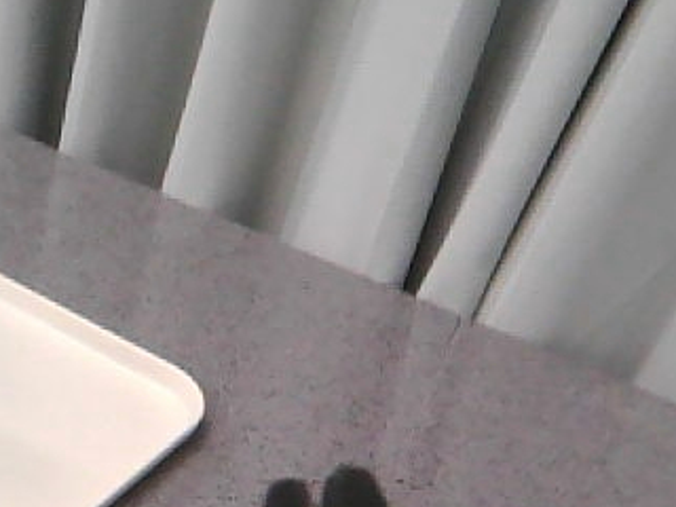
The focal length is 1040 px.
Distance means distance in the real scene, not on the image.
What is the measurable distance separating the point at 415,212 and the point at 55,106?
0.955ft

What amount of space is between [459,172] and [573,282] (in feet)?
0.34

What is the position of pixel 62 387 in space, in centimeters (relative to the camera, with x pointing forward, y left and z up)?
(49.3, 13.2, -6.4)

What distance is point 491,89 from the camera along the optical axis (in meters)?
0.67

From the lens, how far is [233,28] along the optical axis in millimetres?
683

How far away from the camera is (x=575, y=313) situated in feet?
2.31

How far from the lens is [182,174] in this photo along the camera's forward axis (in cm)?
74.0

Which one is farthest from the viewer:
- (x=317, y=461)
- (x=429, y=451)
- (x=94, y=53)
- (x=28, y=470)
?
(x=94, y=53)

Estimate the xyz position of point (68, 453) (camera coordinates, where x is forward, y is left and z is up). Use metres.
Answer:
(0.452, 0.118, -0.087)

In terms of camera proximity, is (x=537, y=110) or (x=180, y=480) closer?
(x=180, y=480)

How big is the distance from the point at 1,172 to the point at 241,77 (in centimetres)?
17.2

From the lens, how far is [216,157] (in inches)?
28.54

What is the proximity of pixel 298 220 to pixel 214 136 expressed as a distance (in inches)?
3.44

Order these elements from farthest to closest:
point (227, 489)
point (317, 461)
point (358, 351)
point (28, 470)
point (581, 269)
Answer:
point (581, 269), point (358, 351), point (317, 461), point (227, 489), point (28, 470)

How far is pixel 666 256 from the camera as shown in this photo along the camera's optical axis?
2.282 ft

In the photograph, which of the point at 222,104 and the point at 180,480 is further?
the point at 222,104

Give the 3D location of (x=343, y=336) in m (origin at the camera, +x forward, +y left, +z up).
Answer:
(0.629, -0.003, -0.051)

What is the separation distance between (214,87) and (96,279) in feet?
0.57

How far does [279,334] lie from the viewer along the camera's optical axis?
23.96 inches

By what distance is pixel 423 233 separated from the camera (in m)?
0.72

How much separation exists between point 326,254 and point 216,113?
125mm

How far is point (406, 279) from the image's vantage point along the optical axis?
2.408 ft

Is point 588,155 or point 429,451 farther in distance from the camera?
point 588,155
